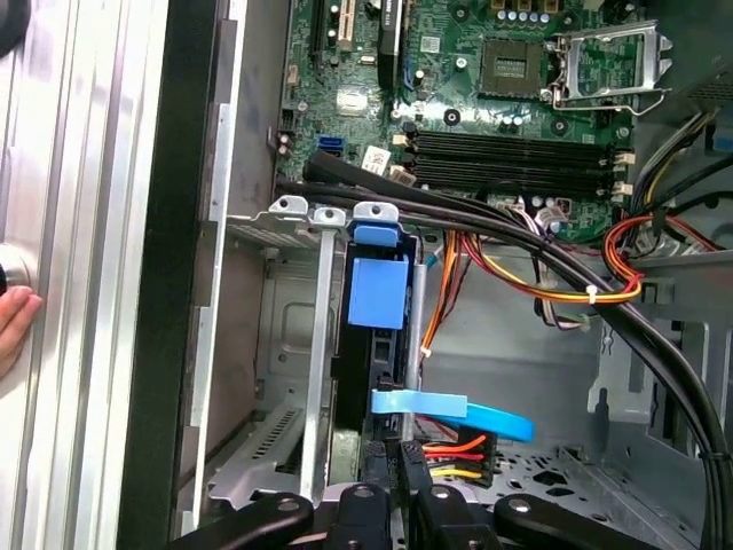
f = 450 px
(1) How much distance separates the camera from the drive cage at (299, 345) in millimeters? Roughly is fine. Digits only.
Solution: 329
(2) Tell me how far into the scene the spot at (284, 392) sits, measured from the camera. Answer in millimeters. Roughly is fine. Digits only.
Solution: 328
(3) I need to know if the spot at (93, 175) is closer than 200 mm to the camera.
Solution: no
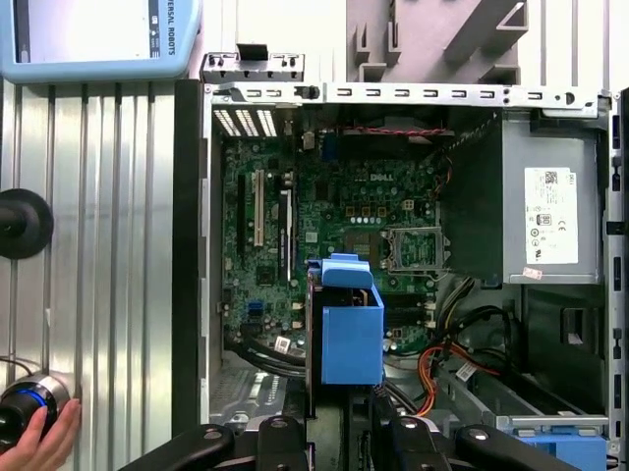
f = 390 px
(4) How much distance separates the camera from the spot at (499, 291) in millimeters? Roughly is fine. Digits only.
Solution: 460
(5) Tell me how far into the scene the blue bracket at (351, 335) sits, measured from the camera. Answer in millimeters. Roughly is fine. Digits only.
Solution: 125
(6) I need to know if the spot at (493, 204) is closer than 200 mm to the camera.
Solution: no
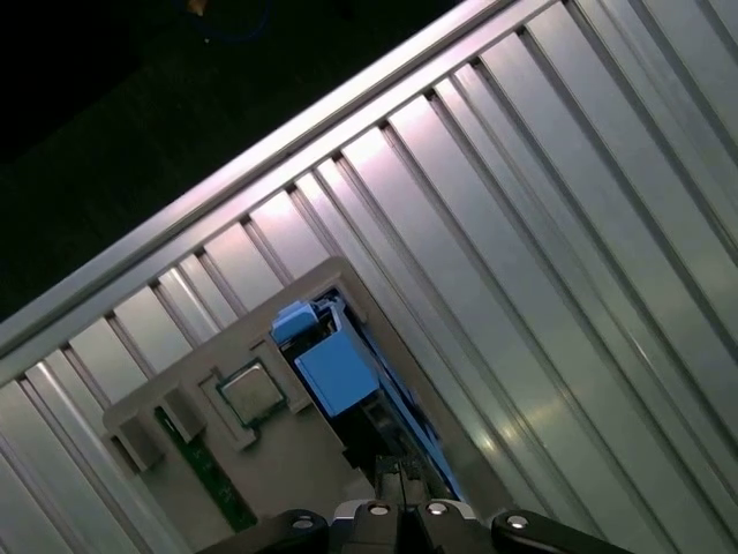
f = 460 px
(7) How much distance separates the camera from the disk at (338, 373) in millimeters? Roughly is fine. Digits only.
Solution: 169
(8) Tell me how far into the scene the spot at (513, 207) sits, measured from the camera. Answer in millimeters. Roughly is fine. Digits only.
Solution: 322
(9) I need to know if the spot at (473, 263) is closer than 780 mm to the camera.
Solution: yes
